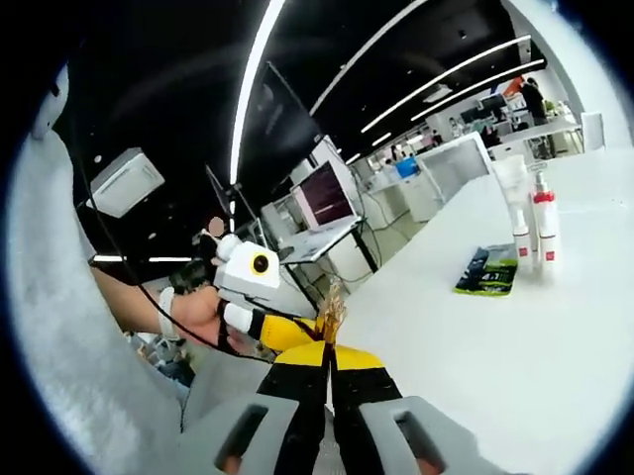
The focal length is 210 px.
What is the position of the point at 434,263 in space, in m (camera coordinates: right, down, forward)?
(0.245, 0.038, 0.451)

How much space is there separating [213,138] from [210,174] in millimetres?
1677

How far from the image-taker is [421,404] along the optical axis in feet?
0.159

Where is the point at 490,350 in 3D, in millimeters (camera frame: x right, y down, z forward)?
(197, 127, 177)

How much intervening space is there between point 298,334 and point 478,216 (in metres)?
0.614

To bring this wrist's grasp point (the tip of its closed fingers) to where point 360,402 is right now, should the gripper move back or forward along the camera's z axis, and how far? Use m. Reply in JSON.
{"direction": "back", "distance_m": 0.072}

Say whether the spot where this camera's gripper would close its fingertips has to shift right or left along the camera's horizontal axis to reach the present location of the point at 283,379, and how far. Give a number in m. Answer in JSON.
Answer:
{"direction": "left", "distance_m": 0.029}

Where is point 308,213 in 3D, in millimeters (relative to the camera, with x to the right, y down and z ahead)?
(-98, -157, 947)

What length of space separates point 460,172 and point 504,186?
3.204 ft

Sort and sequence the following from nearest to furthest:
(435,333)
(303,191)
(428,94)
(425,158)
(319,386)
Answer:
(319,386) < (435,333) < (303,191) < (425,158) < (428,94)

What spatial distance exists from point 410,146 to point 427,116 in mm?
1173

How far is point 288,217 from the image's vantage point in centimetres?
559.5

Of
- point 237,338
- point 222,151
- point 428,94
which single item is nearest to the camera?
point 237,338

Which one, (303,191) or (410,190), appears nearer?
(303,191)

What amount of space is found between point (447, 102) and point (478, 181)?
5.493 metres

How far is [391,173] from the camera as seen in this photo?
2.945m

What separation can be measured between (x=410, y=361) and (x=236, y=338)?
23.7 cm

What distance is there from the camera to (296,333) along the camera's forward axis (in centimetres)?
15.3

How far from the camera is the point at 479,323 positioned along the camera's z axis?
0.227 m

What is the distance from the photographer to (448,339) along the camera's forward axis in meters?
0.242

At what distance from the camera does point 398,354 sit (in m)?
0.274

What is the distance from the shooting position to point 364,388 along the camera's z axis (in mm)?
63

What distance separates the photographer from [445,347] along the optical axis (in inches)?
9.14

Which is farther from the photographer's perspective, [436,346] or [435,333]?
[435,333]

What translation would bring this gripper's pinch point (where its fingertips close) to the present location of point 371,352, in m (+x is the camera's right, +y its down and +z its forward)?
(0.058, 0.118, 0.182)

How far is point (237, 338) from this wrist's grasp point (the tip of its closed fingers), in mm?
175

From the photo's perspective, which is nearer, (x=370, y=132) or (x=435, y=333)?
(x=435, y=333)
